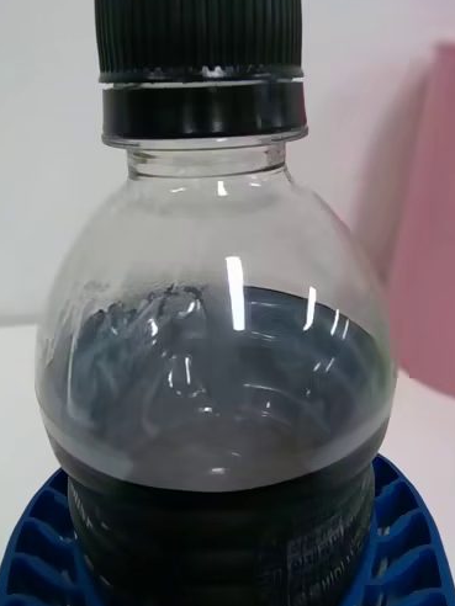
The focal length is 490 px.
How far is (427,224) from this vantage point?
0.327m

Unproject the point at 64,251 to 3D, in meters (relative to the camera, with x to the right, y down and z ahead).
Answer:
(-0.130, -0.041, 0.387)

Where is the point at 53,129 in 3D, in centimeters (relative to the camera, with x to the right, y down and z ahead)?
(-12.2, -12.2, 34.0)

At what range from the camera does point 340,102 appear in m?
0.362

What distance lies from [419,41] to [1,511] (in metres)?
0.409

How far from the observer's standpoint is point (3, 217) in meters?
0.366

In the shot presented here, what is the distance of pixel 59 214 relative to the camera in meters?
0.371

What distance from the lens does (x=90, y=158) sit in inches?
13.93

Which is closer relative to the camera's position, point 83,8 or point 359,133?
point 83,8

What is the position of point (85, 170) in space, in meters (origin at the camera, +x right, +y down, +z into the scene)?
(-0.105, -0.098, 0.357)

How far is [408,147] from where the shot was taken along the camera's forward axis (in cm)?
38.8

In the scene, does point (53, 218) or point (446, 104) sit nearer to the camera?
point (446, 104)

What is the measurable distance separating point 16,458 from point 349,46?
1.159 ft

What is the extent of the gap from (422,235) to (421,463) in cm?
15.1

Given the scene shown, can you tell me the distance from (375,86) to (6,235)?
0.302m

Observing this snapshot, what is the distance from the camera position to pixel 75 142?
0.346 meters

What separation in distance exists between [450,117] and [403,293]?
0.128 metres

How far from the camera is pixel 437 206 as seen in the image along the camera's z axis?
0.316 metres

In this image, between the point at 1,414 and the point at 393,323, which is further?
the point at 393,323

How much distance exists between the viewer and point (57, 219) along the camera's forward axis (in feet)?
1.224

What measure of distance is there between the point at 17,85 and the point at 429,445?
0.362m
